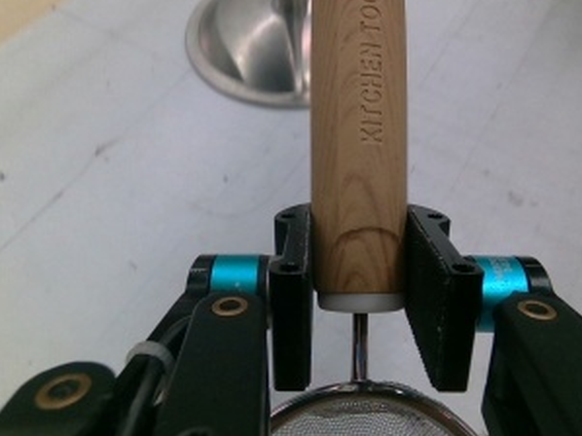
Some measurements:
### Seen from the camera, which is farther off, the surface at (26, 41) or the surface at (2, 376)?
surface at (26, 41)

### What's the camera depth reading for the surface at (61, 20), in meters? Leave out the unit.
0.31

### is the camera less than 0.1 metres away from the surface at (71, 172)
no

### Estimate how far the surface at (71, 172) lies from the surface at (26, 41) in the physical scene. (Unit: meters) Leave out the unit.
0.12

